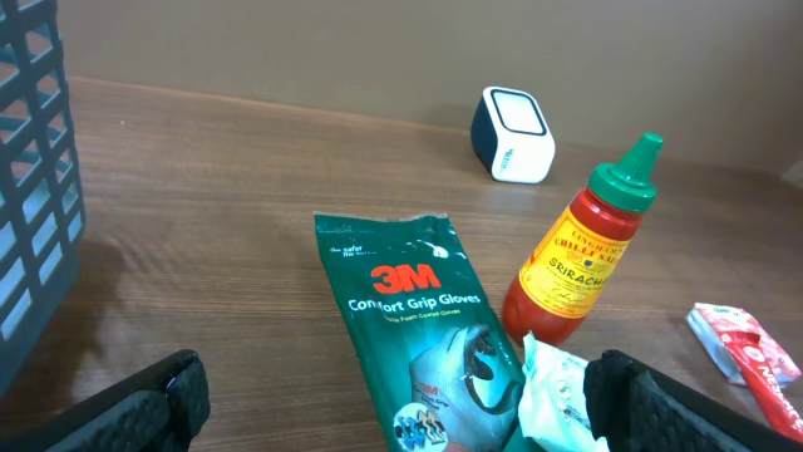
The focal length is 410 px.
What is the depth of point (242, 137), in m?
0.493
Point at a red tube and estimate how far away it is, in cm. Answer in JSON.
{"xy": [743, 348], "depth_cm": 35.2}
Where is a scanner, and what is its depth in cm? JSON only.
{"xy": [513, 133], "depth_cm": 52.7}
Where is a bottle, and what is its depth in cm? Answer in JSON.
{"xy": [580, 261], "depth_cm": 28.3}
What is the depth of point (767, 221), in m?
0.648
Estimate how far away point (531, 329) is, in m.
0.321
